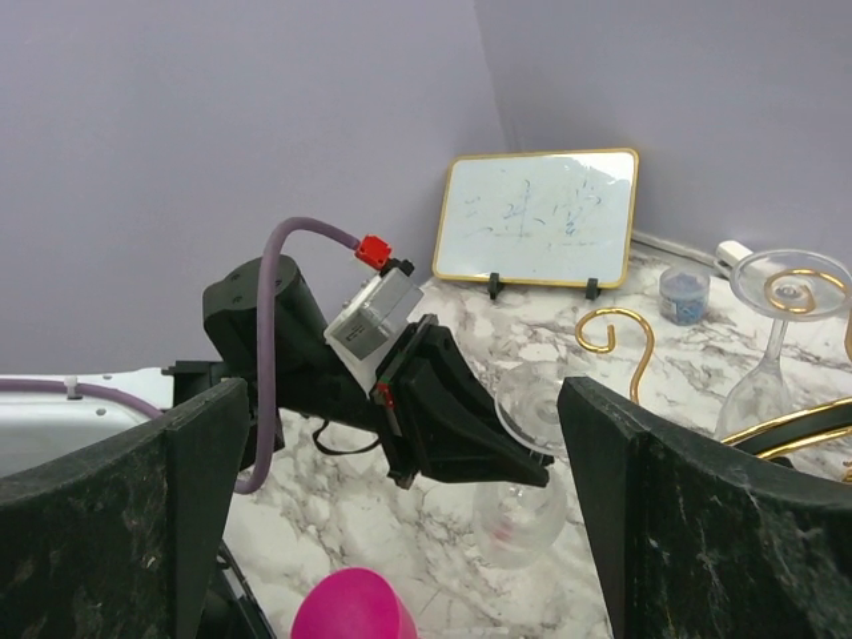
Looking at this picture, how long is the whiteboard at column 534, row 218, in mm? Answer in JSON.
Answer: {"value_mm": 296}
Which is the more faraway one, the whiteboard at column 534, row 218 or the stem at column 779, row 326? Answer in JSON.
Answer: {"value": "whiteboard"}
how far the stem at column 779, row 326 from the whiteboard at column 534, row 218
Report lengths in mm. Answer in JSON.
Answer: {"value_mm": 481}
